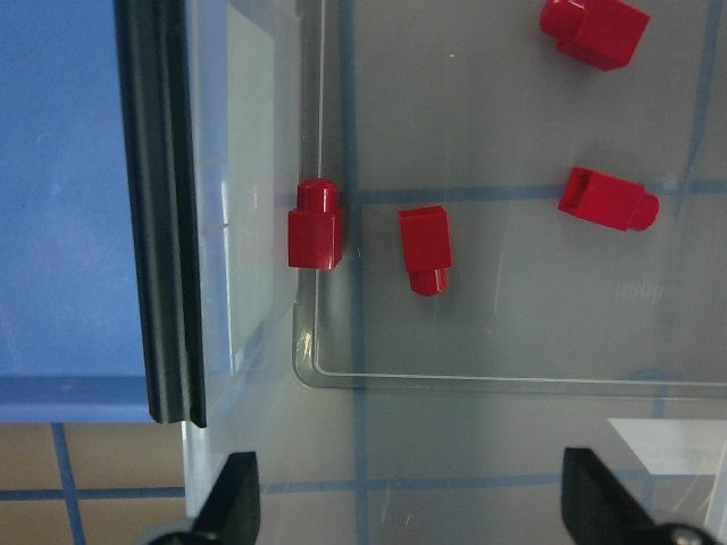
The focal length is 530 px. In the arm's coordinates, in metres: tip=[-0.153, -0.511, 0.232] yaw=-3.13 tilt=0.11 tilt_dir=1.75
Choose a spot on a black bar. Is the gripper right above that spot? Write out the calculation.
Black bar: pixel (150, 25)
Spot straight below the gripper: (379, 283)
Error right in the image ≈ -0.080 m
Error up in the image ≈ 0.136 m
Image right, in the arm's axes = (cos(yaw), sin(yaw)) = (cos(-3.13), sin(-3.13)) = (-1.000, -0.012)
Image up, in the arm's axes = (-sin(yaw), cos(yaw)) = (0.012, -1.000)
Move = error right · image right + error up · image up = -0.080 · (-1.000, -0.012) + 0.136 · (0.012, -1.000) = (0.082, -0.135) m
New position = tip + move = (-0.153, -0.511) + (0.082, -0.135) = (-0.071, -0.646) m
Length of the move = √(0.082² + (-0.135)²) = 0.158 m
Lined up (within 0.02 m)? 0.158 ≥ 0.02, so no
